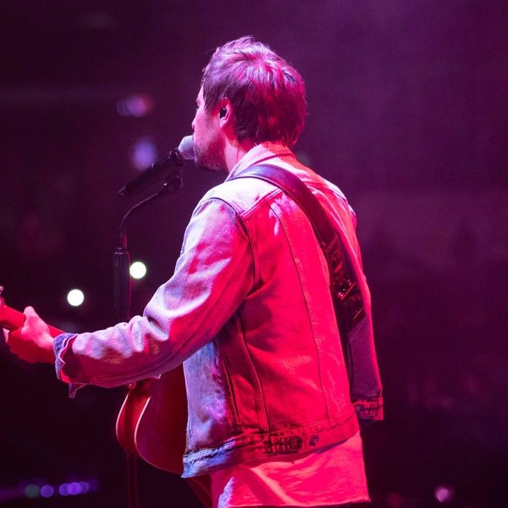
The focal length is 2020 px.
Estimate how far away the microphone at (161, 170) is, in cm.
415.8
